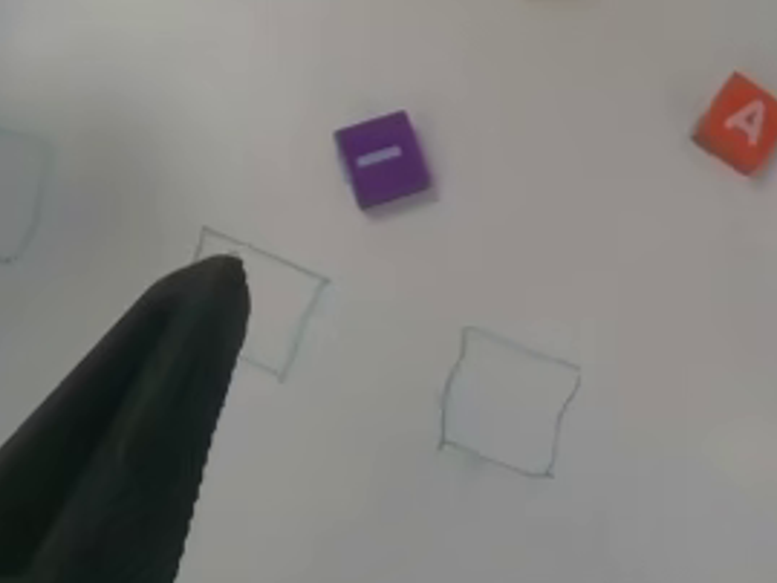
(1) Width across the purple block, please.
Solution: roughly 1.2 inches
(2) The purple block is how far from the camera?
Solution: roughly 14.4 inches
